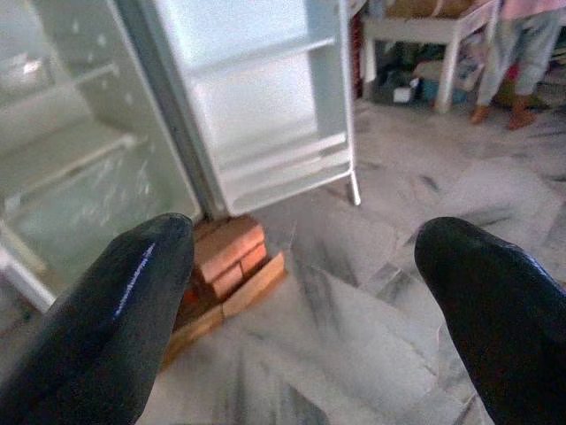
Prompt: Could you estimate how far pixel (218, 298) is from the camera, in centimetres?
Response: 96.6 cm

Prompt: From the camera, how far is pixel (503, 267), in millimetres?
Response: 71 mm

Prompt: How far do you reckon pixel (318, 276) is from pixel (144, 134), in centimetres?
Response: 60.3 cm

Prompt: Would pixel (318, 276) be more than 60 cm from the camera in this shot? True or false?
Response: True

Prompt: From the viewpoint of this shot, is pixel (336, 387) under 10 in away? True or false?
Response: False

